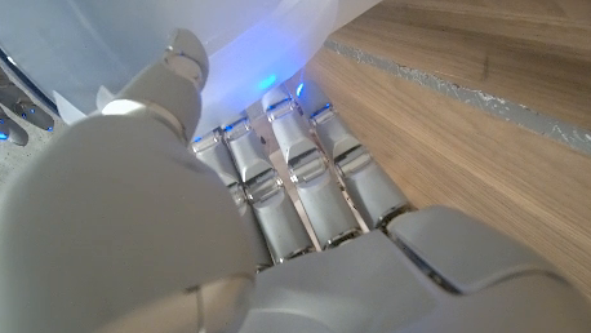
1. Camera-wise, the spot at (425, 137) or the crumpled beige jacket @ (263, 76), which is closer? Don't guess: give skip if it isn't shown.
skip
2. What's the z-distance of the spot at (376, 34) from the camera? Measure in millimeters. Roughly is fine.
381 mm
3. Roughly how far is the spot at (10, 169) from the spot at (314, 60) in the actual scene? Measure in millimeters. Roughly is fine.
905 mm
